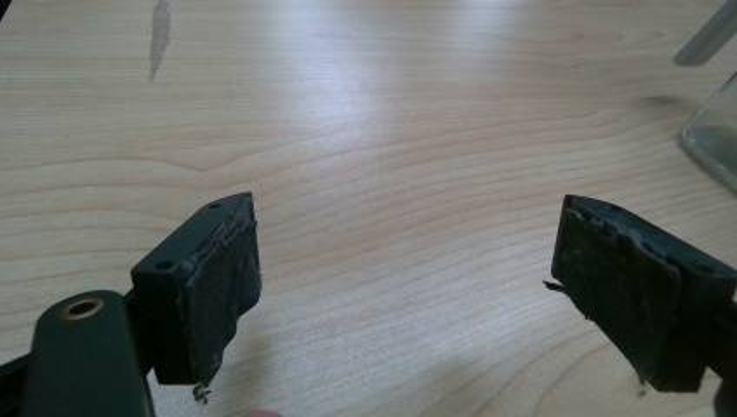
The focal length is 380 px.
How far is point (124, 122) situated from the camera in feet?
0.53

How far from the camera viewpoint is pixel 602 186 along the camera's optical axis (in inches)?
7.17

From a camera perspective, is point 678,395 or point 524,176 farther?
point 524,176

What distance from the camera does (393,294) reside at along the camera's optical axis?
5.06 inches

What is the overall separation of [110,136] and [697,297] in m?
0.19

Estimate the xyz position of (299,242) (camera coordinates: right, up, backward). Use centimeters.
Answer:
(-2.5, -1.2, -13.6)

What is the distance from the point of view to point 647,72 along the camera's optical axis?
0.896 ft

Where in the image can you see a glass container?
(715, 134)

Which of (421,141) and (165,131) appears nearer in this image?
(165,131)

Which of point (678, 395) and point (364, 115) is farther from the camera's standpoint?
point (364, 115)

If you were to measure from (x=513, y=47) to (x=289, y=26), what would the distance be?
15.5cm

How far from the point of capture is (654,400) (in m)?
0.12

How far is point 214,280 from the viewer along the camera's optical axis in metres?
0.07

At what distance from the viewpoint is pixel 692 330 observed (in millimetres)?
64

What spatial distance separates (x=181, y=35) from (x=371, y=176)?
144 mm

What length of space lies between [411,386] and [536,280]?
0.06m

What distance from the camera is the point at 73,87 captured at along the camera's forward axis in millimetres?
170

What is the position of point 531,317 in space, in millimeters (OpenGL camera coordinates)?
(56, -38, -131)
